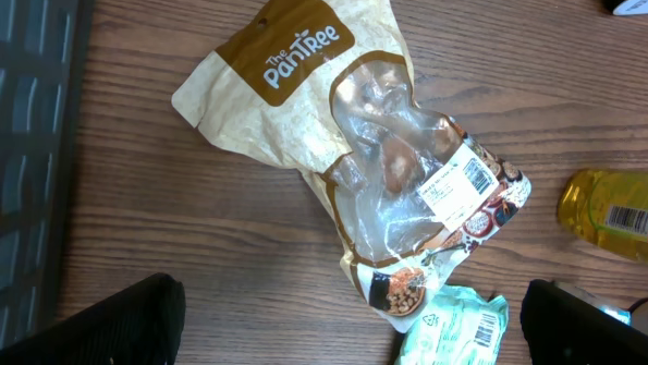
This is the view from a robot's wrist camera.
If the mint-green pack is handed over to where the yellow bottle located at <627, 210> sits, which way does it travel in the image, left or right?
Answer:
right
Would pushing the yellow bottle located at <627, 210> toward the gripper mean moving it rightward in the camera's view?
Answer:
no
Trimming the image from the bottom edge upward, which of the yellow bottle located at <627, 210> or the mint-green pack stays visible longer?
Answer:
the yellow bottle
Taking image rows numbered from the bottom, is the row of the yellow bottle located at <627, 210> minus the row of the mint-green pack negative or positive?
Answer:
positive
